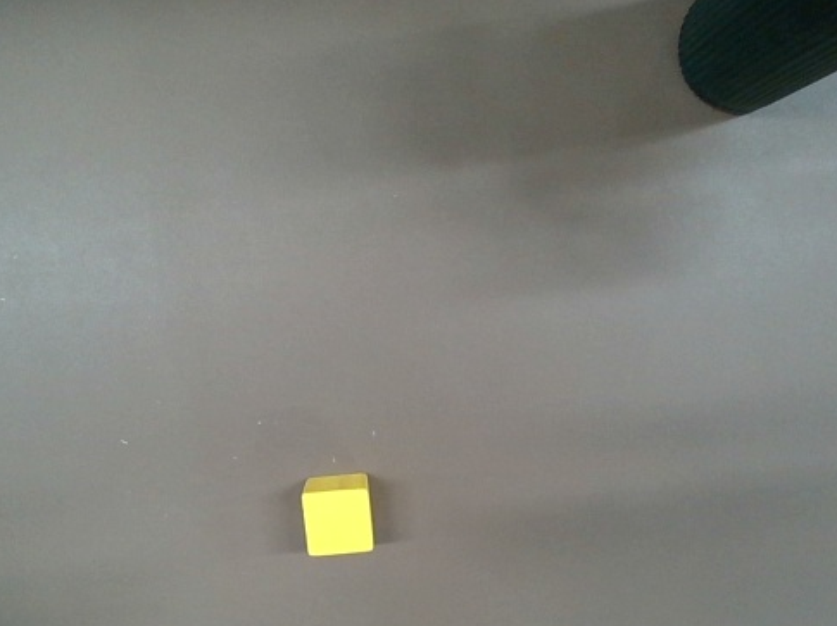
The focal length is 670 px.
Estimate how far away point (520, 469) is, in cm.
53.1
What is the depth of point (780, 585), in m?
0.544
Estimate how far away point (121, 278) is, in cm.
51.0
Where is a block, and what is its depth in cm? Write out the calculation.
Pixel: (337, 514)
Opposite edges: (333, 474), (342, 553)
Size in pixels = sqrt((342 - 333)**2 + (553 - 474)**2) = 80 px
Physical size ~ 6.1 cm
Depth = focal length * physical size / size in pixels = 670 * 6.1 / 80 = 51.1 cm
